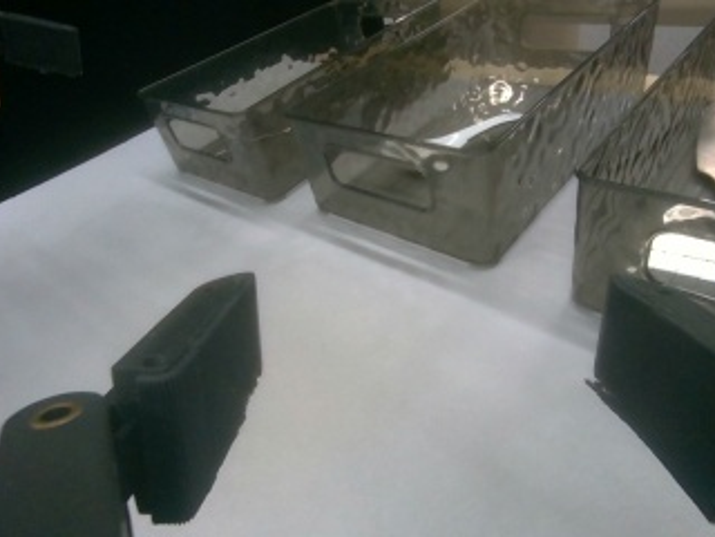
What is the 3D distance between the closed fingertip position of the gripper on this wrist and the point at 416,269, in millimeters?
183

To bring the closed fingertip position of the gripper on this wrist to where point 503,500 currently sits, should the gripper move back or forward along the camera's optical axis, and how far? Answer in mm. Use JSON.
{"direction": "forward", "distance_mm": 71}

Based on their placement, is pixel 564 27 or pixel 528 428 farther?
pixel 564 27

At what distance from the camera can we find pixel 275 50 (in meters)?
0.516

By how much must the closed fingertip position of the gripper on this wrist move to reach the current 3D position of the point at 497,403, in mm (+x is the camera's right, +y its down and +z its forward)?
(48, 52, 102)

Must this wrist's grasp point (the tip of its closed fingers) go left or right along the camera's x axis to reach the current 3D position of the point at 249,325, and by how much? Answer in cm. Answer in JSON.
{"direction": "left", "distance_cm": 3.4}

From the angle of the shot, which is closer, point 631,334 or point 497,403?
point 631,334

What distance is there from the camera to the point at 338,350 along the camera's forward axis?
10.21 inches

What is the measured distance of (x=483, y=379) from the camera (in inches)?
8.88

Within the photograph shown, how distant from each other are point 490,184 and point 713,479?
0.627ft

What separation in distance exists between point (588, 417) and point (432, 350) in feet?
0.257

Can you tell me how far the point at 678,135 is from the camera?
0.312m

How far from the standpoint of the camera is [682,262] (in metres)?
0.199

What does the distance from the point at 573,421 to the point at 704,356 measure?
147 millimetres

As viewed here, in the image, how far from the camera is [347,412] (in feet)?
0.751

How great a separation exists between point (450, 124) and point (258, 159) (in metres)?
0.172

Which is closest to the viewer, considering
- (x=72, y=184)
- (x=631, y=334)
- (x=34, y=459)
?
(x=34, y=459)

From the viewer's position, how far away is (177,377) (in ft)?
0.209

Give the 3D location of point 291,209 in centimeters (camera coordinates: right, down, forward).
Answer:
(-5.0, -4.5, 37.6)

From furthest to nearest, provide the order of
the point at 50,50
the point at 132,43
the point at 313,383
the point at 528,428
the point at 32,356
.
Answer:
the point at 132,43, the point at 32,356, the point at 50,50, the point at 313,383, the point at 528,428

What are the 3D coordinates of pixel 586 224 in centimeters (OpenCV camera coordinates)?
(10.1, -1.9, 20.9)

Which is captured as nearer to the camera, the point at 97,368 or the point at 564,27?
the point at 97,368

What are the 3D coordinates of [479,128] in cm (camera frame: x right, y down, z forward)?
(9.6, -10.9, 37.5)

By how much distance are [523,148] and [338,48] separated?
1.287 feet

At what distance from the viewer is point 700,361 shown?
0.224ft

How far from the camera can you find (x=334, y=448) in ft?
0.710

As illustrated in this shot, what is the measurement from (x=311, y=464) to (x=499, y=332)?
0.364ft
